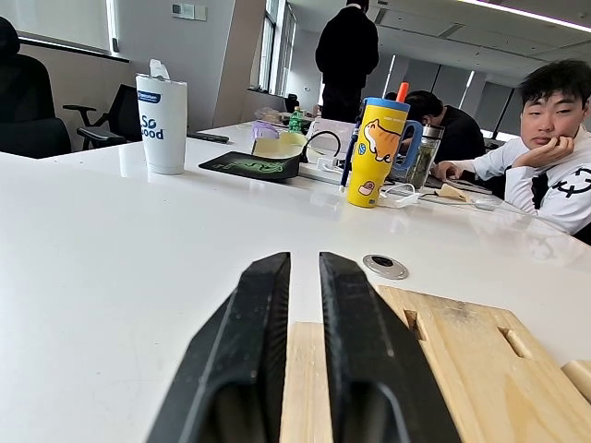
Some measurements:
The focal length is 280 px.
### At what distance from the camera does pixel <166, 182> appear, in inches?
I'd say 20.2 in.

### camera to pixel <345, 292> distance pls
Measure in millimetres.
I'd say 70 mm.

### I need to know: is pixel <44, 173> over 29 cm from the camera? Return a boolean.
true

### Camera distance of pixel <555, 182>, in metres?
Roughly 0.879 m.

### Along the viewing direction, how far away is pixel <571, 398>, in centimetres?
I'd estimate 18.6 cm.

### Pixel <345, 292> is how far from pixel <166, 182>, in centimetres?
Looks like 52.8 cm.

